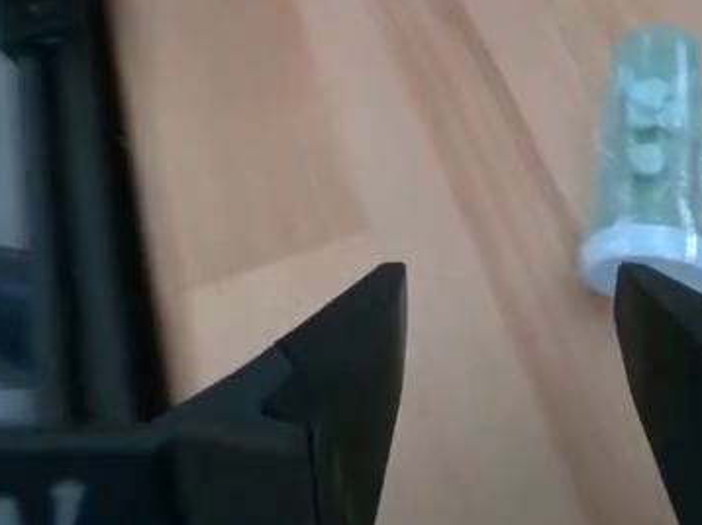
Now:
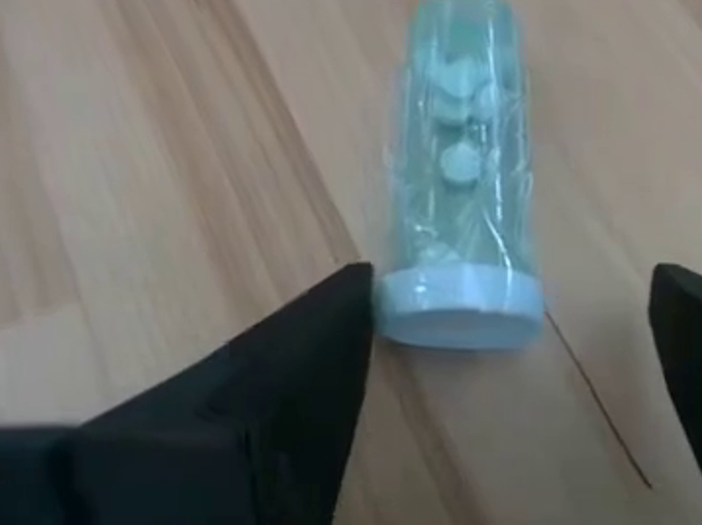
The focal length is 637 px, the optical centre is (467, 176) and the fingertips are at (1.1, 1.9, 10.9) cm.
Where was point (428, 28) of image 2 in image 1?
[629, 54]
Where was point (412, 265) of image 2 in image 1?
[616, 223]
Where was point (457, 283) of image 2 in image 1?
[652, 238]
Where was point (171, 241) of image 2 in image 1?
[431, 194]
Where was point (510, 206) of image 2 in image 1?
[694, 190]
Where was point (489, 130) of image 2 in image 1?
[674, 135]
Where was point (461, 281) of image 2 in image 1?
[655, 237]
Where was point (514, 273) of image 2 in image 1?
[695, 236]
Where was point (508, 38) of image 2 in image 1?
[695, 64]
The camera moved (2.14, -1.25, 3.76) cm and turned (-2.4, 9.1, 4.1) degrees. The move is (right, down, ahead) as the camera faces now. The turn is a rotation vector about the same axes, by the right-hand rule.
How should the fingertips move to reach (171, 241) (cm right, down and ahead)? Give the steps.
In image 1: (431, 194)
Lens distortion: small
With the camera's turn undone = (431, 194) rotated by (2.4, -9.1, -4.1) degrees = (328, 174)
Disparity in x = 328 − 171 = 157 px
Pixels from centre = 328 − 467 = -139 px
Depth = (focal length × move right − pixels from centre × move ahead) ÷ disparity = (637 × 2.14 − (-139) × 3.76) ÷ 157 = (1363.18 − (-522.64)) ÷ 157 = 1885.82 ÷ 157 = 12.0 cm
Right of the camera = (x − centre x) × depth ÷ focal length = (171 − 467) × 12.0 ÷ 637 = -5.6 cm
Down from the camera = (y − centre y) × depth ÷ focal length = (241 − 176) × 12.0 ÷ 637 = 1.2 cm
Offset = (right, down, depth) − fingertips = (-5.6, 1.2, 12.0) − (1.1, 1.9, 10.9) = (-6.7, -0.7, 1.1) cm
If I closed now, would that point be between the fingertips? no
